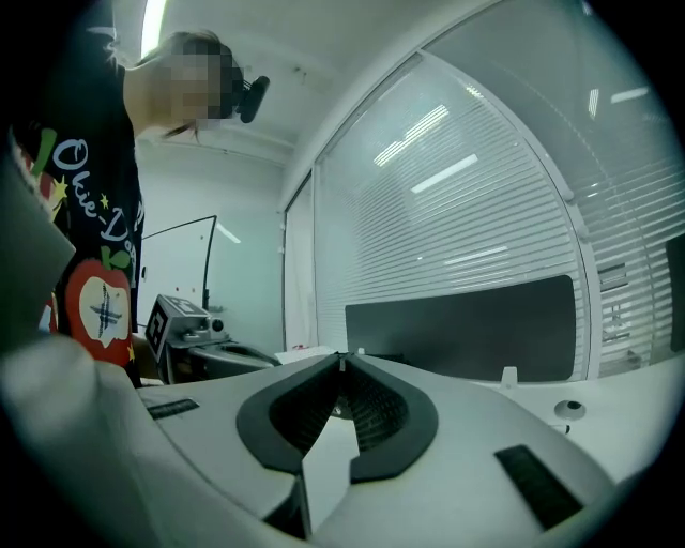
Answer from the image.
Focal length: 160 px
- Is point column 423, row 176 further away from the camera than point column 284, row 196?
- no
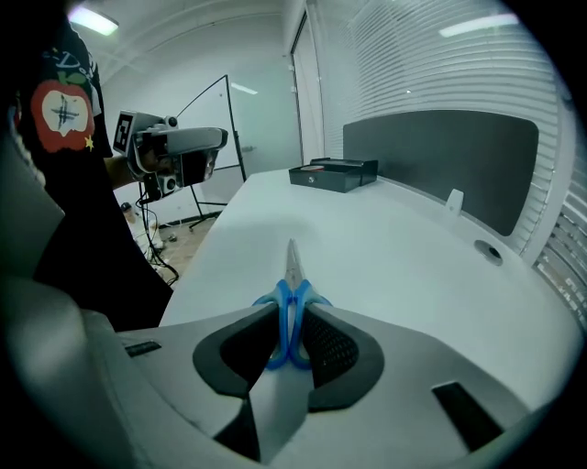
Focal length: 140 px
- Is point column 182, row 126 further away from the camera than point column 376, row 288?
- yes
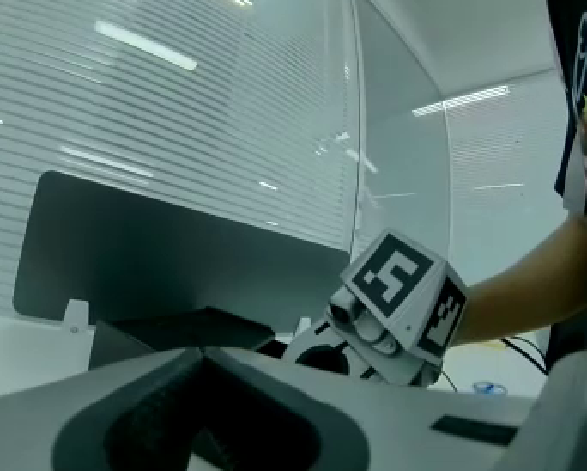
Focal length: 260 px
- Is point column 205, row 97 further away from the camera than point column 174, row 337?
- yes
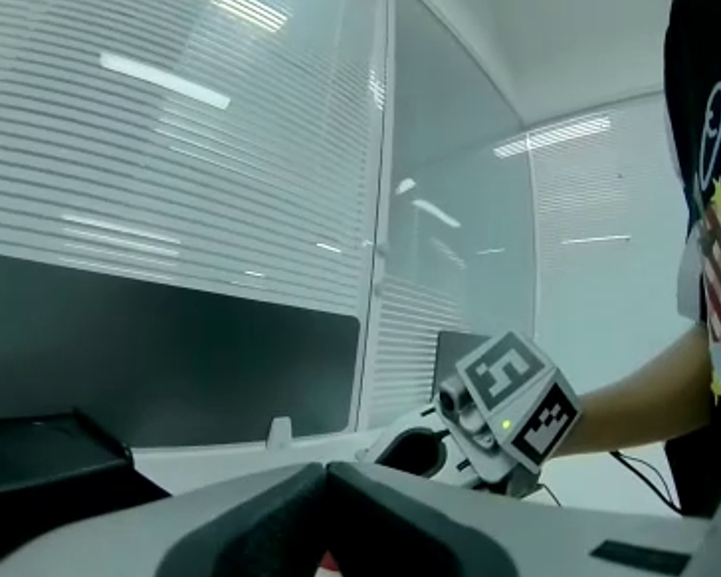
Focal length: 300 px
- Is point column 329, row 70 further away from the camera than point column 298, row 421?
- yes
